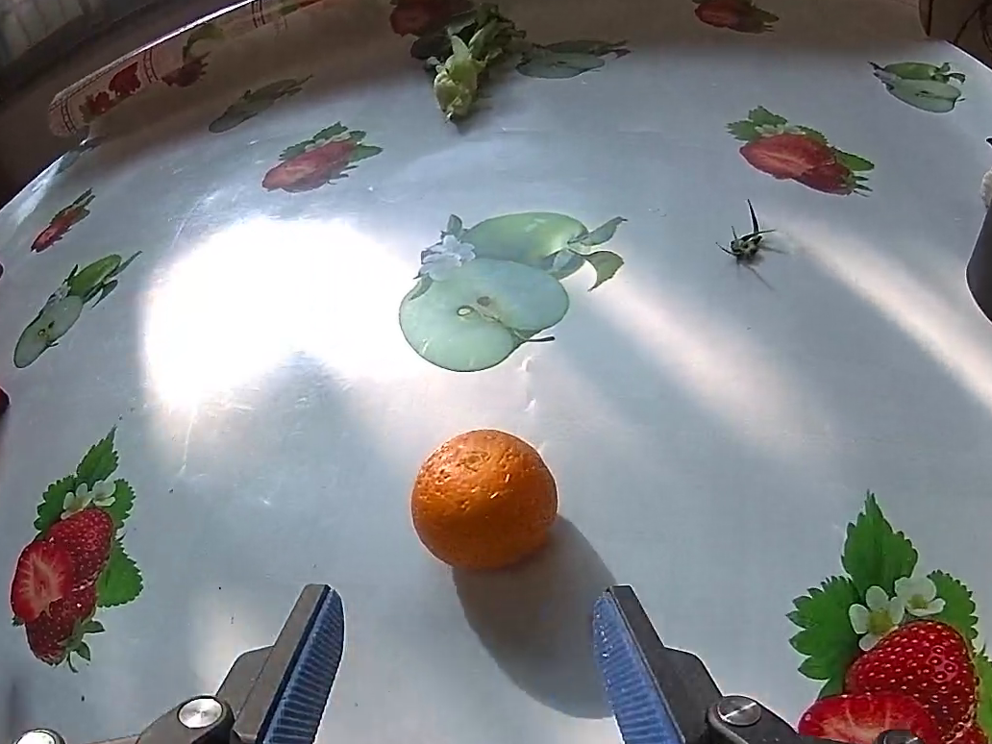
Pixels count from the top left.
The range from the camera to the loose orange near [483, 498] is 13.1 centimeters.
